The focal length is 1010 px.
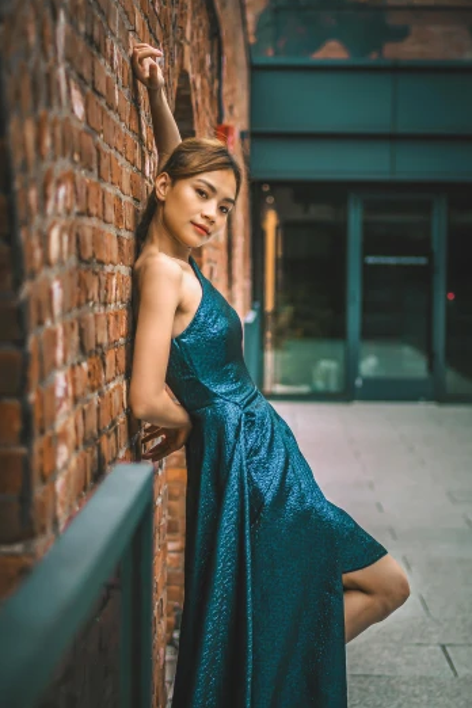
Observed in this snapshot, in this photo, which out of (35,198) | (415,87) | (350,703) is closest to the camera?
(35,198)

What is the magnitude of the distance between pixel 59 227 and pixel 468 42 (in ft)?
41.9

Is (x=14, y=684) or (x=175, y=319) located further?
(x=175, y=319)

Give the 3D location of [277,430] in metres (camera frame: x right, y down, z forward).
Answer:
(0.11, 0.20, 2.60)

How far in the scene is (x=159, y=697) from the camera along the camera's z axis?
3072mm

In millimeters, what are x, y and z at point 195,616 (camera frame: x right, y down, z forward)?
(-98, 644, 2444)

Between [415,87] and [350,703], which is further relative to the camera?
[415,87]

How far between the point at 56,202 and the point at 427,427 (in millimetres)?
9399

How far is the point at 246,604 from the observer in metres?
2.43

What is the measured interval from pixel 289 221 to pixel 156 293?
10598 mm

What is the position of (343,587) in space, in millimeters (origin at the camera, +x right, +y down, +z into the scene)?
(289, 627, 2668)

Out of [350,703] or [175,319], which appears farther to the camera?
[350,703]

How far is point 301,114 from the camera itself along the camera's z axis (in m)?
12.5

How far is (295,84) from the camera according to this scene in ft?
41.0

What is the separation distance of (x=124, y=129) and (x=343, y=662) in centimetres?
143

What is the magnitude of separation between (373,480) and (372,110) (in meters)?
6.11

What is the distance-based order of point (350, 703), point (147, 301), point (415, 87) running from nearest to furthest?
point (147, 301) < point (350, 703) < point (415, 87)

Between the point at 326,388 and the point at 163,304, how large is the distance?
10.7m

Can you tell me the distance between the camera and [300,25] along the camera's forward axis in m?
12.8

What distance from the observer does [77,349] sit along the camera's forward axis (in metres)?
1.92

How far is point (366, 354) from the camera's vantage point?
12773 millimetres

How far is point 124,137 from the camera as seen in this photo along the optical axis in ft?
8.08

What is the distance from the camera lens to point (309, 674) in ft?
8.23
